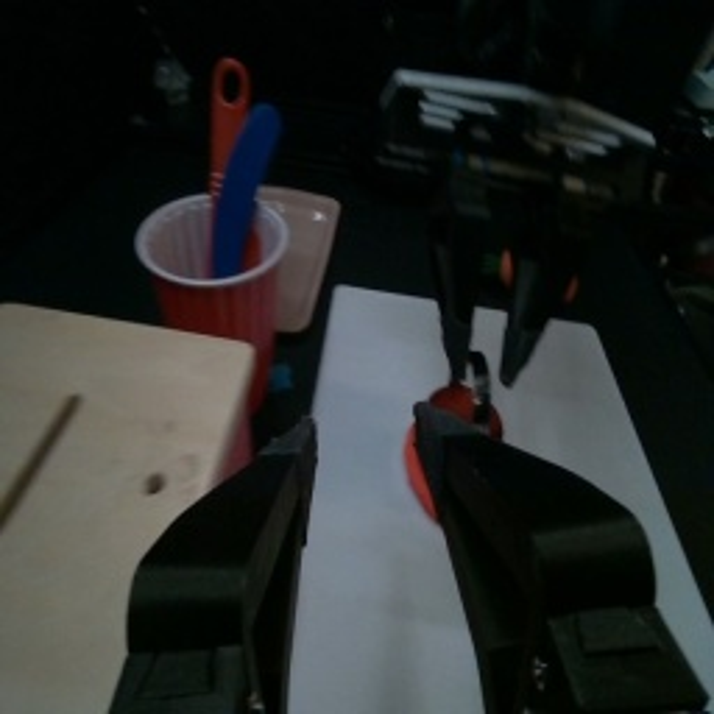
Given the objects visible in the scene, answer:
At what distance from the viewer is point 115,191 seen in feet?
1.771

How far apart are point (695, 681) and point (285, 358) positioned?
0.343m

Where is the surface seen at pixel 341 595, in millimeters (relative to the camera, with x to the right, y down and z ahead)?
(-11, 106, 264)

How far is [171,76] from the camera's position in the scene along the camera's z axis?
0.724 meters

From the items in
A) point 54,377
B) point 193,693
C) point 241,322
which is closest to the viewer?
point 193,693

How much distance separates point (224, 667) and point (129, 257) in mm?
465

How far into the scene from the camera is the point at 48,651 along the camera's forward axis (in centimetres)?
13.8

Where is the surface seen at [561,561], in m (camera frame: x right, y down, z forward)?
(0.034, 0.025, 0.072)

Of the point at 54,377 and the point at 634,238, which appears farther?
the point at 634,238

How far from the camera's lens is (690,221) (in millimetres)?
611

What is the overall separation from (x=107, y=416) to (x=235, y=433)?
0.186ft

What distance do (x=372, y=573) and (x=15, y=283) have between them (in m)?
0.407

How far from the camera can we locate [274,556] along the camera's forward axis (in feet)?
0.297

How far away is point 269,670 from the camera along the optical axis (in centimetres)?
9.8

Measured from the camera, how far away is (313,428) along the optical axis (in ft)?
0.470

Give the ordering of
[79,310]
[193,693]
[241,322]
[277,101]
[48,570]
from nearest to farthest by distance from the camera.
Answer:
1. [193,693]
2. [48,570]
3. [241,322]
4. [79,310]
5. [277,101]

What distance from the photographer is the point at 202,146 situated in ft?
2.046

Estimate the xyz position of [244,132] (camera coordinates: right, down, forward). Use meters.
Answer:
(-0.080, -0.119, 0.299)

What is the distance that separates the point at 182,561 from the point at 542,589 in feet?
0.198

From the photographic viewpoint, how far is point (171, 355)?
0.221 meters

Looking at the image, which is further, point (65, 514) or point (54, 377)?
point (54, 377)
